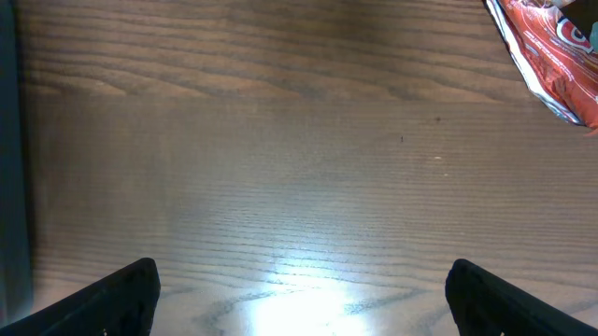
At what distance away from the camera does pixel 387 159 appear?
281 millimetres

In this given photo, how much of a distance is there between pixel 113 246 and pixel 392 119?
11.37 inches

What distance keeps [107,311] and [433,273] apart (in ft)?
0.931

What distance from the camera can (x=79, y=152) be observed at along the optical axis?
11.02 inches

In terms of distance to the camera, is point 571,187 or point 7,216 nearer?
point 7,216

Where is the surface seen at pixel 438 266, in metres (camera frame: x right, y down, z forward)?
(0.130, 0.093, 0.288)

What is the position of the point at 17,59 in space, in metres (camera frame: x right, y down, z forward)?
(-0.259, -0.100, 0.274)

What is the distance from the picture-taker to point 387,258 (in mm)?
287

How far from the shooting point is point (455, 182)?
11.11 inches

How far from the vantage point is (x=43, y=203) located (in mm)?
284

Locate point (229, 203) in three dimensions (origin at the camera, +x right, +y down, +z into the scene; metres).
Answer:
(-0.068, 0.032, 0.284)

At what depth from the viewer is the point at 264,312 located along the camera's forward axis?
291 mm

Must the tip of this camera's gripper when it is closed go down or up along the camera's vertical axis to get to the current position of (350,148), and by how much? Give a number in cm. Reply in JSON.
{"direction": "up", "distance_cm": 5.2}

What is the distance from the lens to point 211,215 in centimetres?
28.4

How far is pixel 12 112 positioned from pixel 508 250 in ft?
1.551

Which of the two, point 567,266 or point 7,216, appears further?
point 567,266

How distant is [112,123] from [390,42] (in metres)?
0.265

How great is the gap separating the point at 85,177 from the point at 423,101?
322mm

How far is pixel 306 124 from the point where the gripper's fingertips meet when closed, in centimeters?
19.8

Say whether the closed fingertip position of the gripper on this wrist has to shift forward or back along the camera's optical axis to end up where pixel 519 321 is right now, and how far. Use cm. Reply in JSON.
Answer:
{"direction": "back", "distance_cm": 3.1}

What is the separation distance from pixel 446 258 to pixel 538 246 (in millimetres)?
89

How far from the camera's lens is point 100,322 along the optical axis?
70 mm

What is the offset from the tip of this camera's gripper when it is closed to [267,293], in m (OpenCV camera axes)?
(-0.032, 0.086, 0.194)

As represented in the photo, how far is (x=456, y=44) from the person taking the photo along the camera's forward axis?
27.4cm
